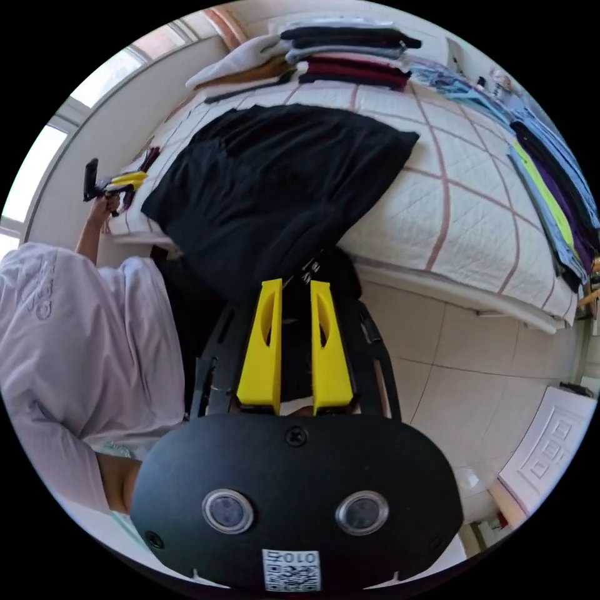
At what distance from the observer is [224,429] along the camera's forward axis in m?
0.04

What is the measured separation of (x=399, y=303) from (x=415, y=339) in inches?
8.00

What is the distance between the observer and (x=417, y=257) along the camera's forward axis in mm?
275

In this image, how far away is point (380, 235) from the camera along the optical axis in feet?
0.89

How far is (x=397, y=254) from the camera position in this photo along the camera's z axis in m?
0.29

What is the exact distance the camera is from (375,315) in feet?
2.64

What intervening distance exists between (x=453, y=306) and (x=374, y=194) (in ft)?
2.76

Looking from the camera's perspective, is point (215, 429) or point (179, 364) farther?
point (179, 364)

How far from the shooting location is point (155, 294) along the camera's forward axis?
29.6 cm

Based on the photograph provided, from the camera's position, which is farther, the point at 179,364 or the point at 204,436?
the point at 179,364

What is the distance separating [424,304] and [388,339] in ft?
0.83

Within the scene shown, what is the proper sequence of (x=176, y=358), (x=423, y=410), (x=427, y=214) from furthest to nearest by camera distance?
(x=423, y=410) > (x=176, y=358) > (x=427, y=214)

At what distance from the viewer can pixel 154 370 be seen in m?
0.25

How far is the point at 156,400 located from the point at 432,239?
610 mm

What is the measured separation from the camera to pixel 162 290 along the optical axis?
311mm

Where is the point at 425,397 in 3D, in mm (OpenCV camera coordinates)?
(678, 487, 708)

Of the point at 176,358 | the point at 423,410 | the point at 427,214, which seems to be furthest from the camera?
the point at 423,410

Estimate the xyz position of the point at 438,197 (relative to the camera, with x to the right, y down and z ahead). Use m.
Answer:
(0.242, -0.186, 0.209)

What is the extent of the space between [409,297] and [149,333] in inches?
38.47

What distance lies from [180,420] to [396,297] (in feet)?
3.13

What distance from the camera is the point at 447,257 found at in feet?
0.80

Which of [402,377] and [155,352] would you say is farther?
[402,377]

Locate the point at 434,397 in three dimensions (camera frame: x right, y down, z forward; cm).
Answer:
(72.8, 49.2, 69.4)
